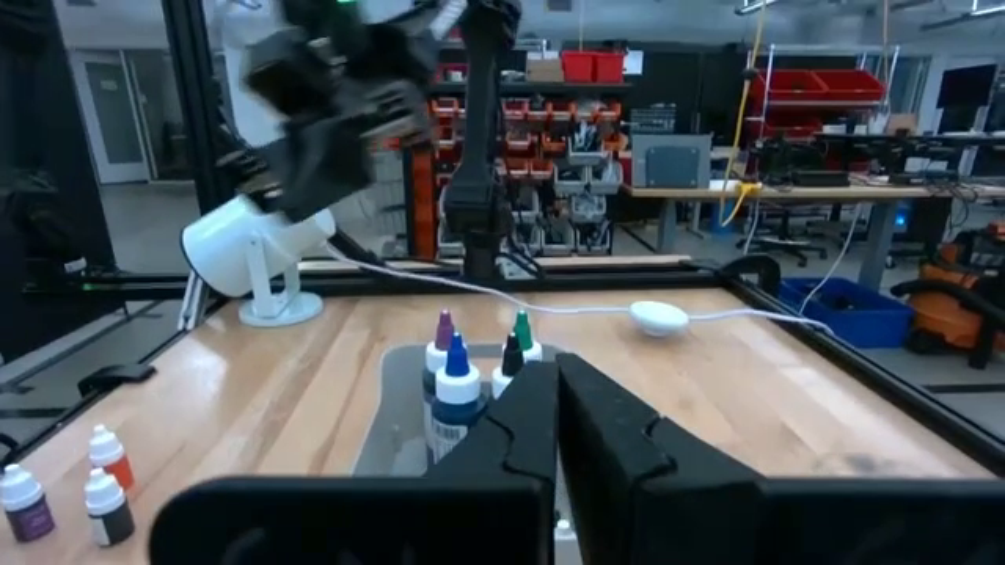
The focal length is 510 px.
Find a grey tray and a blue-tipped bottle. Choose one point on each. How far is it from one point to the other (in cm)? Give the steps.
Grey tray: at (393, 454), depth ≈ 37.3 cm
Blue-tipped bottle: at (459, 405), depth ≈ 30.5 cm
Difference in the image plane ≈ 7.5 cm
Depth difference = 37.3 - 30.5 = 6.8 cm
Total distance = sqrt(difference in the image plane^2 + depth difference^2) = sqrt(7.5^2 + 6.8^2) = 10.1 cm
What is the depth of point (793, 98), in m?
3.454
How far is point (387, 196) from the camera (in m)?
2.675
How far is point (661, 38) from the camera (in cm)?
436.9
